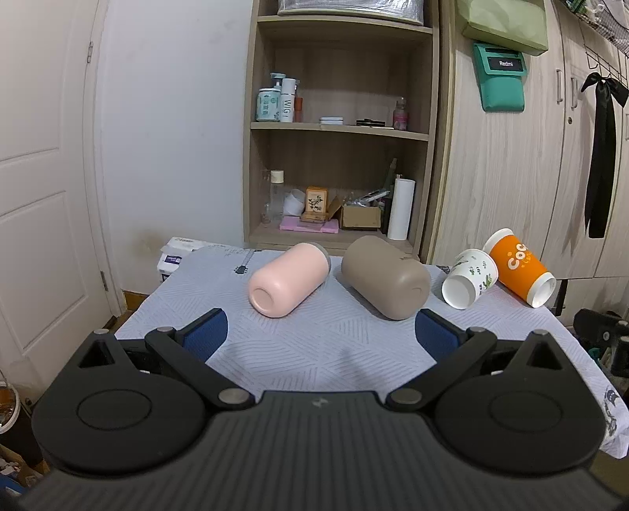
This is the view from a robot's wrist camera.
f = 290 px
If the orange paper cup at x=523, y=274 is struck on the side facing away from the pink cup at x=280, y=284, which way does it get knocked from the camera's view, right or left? left
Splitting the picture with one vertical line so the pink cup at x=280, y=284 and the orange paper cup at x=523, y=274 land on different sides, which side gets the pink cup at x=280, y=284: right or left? left
